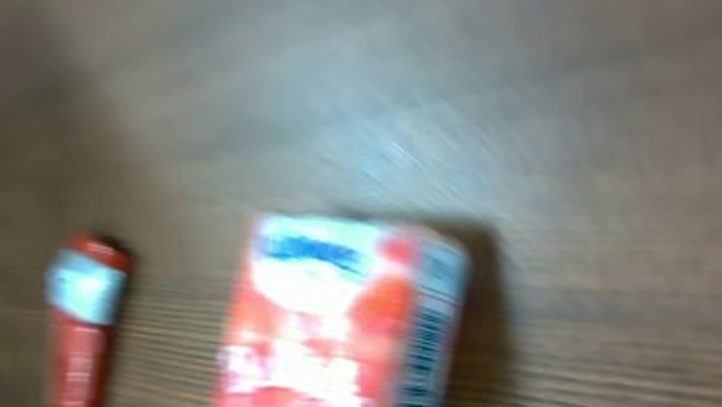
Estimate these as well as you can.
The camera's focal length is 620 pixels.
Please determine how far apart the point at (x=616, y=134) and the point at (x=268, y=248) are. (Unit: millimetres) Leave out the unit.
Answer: 86
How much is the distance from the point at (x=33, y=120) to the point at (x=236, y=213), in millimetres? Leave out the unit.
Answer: 140
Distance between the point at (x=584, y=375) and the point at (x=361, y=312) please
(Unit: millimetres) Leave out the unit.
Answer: 55
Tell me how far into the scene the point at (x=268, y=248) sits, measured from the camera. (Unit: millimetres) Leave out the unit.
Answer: 160
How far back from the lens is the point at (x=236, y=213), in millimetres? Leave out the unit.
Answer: 209
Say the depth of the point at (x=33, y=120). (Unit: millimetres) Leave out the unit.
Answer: 281
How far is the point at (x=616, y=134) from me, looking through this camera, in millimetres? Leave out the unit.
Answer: 145
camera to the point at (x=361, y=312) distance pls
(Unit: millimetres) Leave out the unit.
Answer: 143
